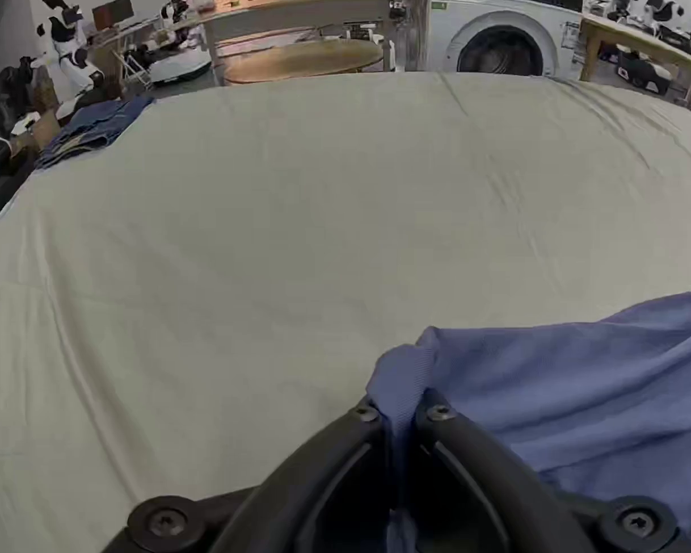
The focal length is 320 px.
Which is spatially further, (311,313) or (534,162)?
(534,162)

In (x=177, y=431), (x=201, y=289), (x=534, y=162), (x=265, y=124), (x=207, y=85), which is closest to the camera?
(x=177, y=431)

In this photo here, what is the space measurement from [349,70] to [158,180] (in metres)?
0.999

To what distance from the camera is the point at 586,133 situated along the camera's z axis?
40.0cm

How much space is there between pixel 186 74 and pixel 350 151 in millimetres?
3369

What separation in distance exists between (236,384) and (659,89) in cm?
474.9

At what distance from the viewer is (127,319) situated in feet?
0.847

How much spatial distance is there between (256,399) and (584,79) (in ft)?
4.972

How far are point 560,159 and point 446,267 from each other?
0.890 ft

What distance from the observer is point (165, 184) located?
39.1 cm

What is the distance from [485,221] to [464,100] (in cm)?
33.4

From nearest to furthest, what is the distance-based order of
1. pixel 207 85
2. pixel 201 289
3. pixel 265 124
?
pixel 201 289
pixel 265 124
pixel 207 85

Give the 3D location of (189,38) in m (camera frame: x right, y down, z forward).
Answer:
(-1.776, -2.426, 2.587)

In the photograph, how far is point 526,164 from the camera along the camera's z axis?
0.349 m

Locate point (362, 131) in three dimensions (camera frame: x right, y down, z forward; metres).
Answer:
(0.020, -0.206, 0.429)

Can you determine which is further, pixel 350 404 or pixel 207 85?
pixel 207 85

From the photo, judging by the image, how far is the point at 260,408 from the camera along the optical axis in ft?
0.676

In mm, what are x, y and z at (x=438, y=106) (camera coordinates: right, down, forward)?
(150, -285, 473)

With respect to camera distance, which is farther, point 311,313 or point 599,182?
point 599,182

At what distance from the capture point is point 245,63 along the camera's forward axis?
1.312 m

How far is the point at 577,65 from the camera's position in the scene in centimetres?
85.6

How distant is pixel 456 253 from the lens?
10.70 inches

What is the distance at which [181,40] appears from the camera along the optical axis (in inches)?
97.85
